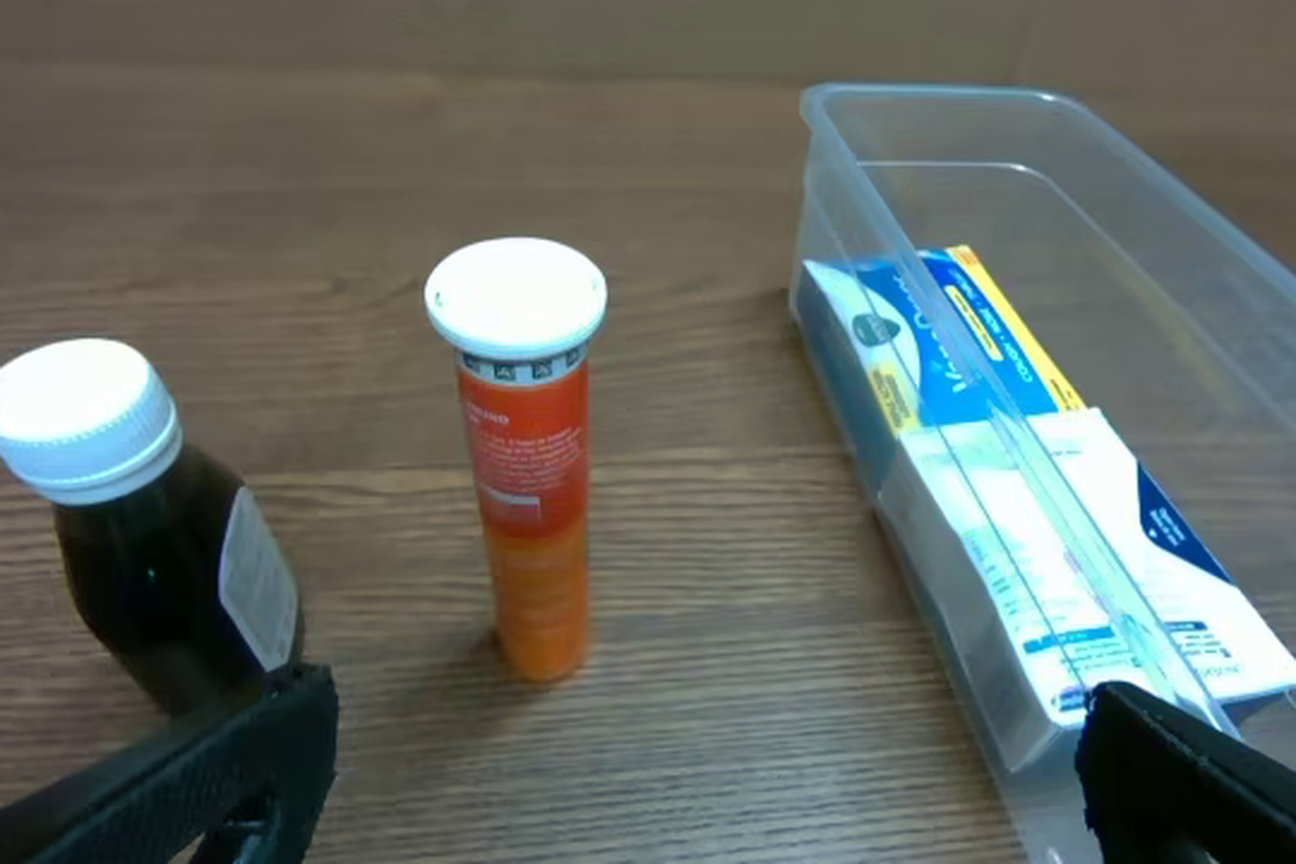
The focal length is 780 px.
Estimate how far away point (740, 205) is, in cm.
45.0
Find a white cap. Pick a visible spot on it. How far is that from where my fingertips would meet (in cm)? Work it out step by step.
Where the fingertips would meet: at (697, 710), depth ≈ 9.5 cm
White cap: at (75, 406), depth ≈ 14.9 cm
Ahead = object depth - fingertip depth = 14.9 - 9.5 = 5.4 cm
Right of the fingertips ≈ -12.1 cm
Down from the fingertips ≈ -3.9 cm
Total distance = √(ahead² + right² + down²) = √(5.4² + (-12.1)² + (-3.9)²) = 13.8 cm
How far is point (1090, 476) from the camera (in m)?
0.261
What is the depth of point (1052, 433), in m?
0.274
